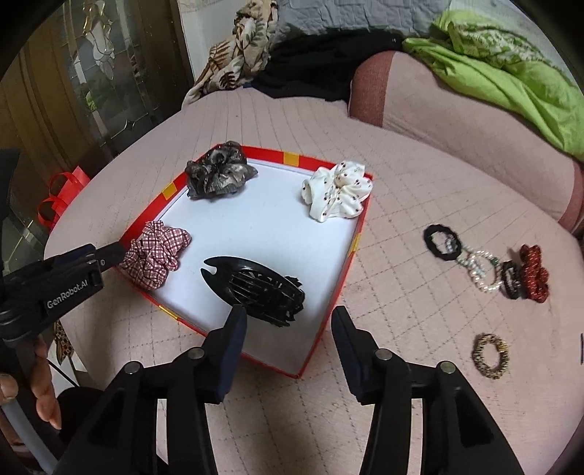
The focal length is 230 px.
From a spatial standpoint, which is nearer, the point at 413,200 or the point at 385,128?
the point at 413,200

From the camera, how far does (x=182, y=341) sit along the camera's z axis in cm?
18.9

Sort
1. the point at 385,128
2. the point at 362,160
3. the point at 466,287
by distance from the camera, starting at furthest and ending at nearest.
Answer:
the point at 385,128 → the point at 362,160 → the point at 466,287

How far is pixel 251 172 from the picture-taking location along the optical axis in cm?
30.6

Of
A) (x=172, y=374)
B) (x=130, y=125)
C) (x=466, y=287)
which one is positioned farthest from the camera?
(x=130, y=125)

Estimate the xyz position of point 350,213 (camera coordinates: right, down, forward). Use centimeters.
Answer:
(7.2, -4.5, 25.1)

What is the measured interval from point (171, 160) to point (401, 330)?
48.8 centimetres

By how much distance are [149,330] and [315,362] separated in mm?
172

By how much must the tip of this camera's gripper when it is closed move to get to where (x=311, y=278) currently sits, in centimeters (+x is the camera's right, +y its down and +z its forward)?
(2.2, -1.0, 9.4)

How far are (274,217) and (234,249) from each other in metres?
0.063

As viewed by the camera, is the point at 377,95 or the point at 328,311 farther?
the point at 377,95

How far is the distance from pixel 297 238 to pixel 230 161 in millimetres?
149

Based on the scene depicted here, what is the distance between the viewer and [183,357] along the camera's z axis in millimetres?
72

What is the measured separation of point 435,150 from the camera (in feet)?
1.285

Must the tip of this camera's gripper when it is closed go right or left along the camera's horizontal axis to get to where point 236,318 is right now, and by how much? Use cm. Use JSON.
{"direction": "left", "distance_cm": 2.6}

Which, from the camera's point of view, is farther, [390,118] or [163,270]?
[390,118]

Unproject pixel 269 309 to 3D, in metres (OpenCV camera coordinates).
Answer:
(-0.016, 0.047, 0.179)

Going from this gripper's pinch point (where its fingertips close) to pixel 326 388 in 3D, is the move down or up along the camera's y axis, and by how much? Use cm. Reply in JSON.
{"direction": "down", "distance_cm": 7.9}

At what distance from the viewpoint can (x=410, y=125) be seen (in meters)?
0.422

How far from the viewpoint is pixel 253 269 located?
0.609 feet

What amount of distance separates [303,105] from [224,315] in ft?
1.755

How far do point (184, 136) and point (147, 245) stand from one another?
376 millimetres

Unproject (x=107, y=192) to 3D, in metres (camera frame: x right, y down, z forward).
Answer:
(-0.402, -0.132, 0.362)

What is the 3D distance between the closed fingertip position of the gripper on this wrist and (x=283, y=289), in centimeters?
5.0

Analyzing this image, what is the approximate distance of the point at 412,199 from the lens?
0.961 feet

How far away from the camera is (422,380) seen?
6.1 cm

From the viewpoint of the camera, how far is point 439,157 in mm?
369
